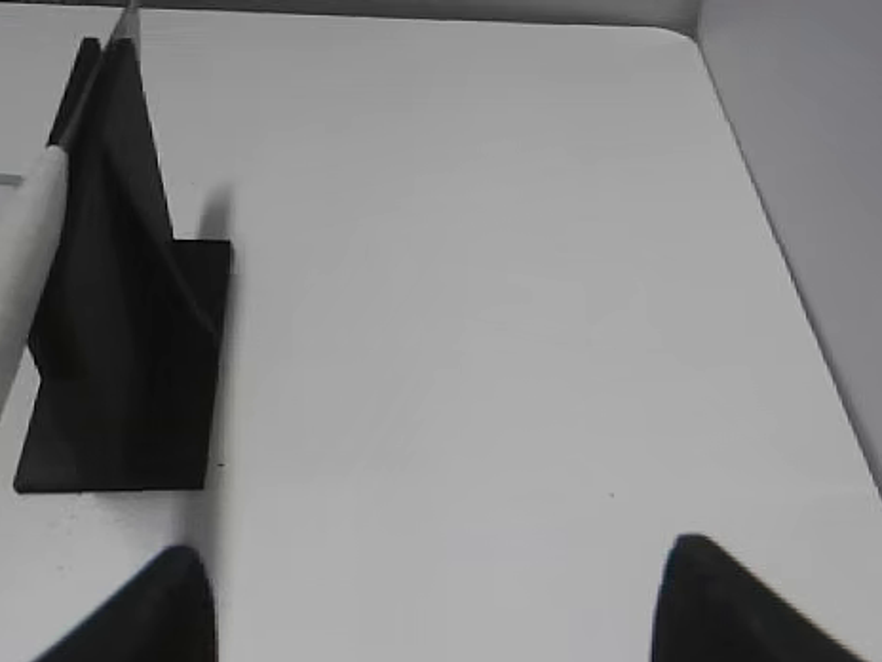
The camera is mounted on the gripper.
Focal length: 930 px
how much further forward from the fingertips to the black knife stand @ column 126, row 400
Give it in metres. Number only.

0.264

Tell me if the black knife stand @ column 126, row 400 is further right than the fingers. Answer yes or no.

No

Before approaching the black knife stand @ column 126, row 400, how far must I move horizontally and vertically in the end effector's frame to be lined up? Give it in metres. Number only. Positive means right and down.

[-0.127, 0.081]

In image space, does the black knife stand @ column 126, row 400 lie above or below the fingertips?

Above

